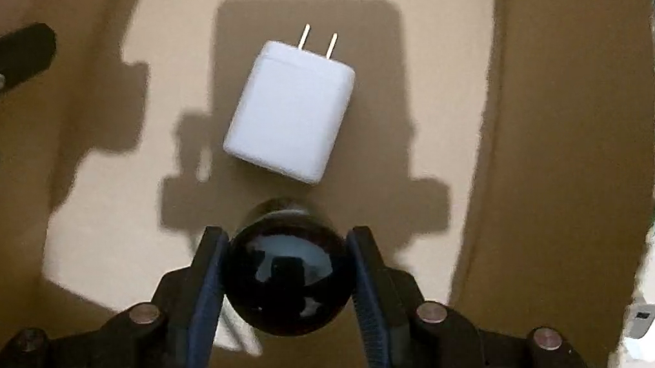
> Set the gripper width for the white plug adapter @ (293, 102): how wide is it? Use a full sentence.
The real width of the white plug adapter @ (293, 102) is roughly 41 millimeters.
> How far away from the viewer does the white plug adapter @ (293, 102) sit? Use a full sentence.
Seen from the camera, the white plug adapter @ (293, 102) lies at a depth of 157 millimeters.
